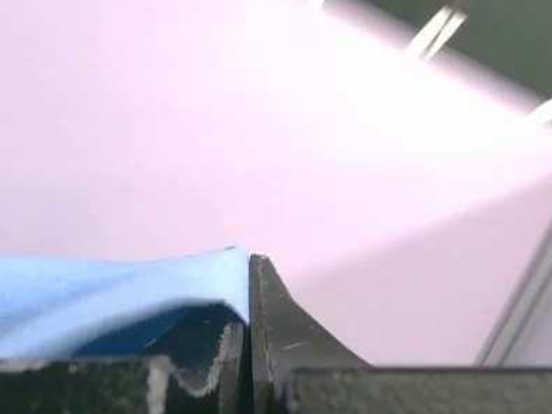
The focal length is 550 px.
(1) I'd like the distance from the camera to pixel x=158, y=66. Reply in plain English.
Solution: Judging by eye, pixel x=158, y=66 is 0.694m from the camera.
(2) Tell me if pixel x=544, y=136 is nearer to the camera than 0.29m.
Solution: nope
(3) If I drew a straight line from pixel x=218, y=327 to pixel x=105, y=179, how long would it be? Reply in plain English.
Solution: The 3D distance between pixel x=218, y=327 and pixel x=105, y=179 comes to 0.642m.
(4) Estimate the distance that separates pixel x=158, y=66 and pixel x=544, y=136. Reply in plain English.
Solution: The segment joining pixel x=158, y=66 and pixel x=544, y=136 has a length of 0.493m.
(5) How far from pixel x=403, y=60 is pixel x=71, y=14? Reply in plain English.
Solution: The distance from pixel x=71, y=14 to pixel x=403, y=60 is 0.427m.
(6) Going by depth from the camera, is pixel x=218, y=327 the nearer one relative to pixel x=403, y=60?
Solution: yep
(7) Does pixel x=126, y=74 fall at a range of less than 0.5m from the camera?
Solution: nope
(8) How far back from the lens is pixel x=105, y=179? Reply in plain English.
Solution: The distance between the lens and pixel x=105, y=179 is 0.697m.
